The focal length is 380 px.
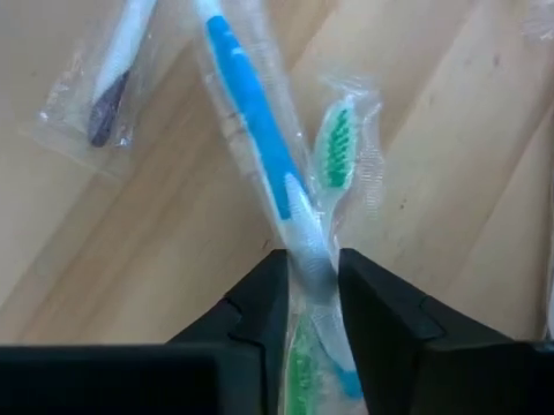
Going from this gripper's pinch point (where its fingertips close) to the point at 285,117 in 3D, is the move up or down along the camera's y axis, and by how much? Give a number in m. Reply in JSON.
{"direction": "up", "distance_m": 0.047}

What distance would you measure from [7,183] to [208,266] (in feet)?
0.20

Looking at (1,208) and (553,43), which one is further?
(553,43)

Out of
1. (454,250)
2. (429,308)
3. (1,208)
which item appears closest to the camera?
(429,308)

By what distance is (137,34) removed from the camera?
0.12 m

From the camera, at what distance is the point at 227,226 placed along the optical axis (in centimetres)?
11.7

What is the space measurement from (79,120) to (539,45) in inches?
6.51

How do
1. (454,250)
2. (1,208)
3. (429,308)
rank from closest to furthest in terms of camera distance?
(429,308) < (1,208) < (454,250)

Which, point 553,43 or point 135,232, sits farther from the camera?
point 553,43

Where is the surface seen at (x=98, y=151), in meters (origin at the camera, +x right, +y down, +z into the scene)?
(-0.053, -0.017, 0.113)

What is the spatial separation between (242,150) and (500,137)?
0.09 metres

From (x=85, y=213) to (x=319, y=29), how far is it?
0.10 metres

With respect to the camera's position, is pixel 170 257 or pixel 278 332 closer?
pixel 278 332

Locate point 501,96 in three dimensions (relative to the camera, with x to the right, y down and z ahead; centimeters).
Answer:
(8.3, -4.1, 13.6)

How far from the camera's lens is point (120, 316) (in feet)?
0.36

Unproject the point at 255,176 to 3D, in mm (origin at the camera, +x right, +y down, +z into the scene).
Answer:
(-7, -10, 120)

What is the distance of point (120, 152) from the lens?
11.4 cm

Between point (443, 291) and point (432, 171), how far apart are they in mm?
41

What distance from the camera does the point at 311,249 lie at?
0.335 feet

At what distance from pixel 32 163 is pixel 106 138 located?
2.2 centimetres

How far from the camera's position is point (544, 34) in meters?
0.14

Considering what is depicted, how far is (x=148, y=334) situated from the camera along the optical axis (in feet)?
0.37

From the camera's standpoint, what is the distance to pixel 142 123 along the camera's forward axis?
0.380 feet

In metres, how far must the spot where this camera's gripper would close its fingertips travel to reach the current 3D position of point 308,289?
0.008

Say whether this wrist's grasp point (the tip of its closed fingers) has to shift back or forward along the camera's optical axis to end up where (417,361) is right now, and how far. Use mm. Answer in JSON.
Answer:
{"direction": "back", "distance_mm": 47}

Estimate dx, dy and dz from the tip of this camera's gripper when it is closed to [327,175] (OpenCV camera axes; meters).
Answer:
(0.003, -0.028, 0.009)

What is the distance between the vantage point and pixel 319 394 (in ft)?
0.36
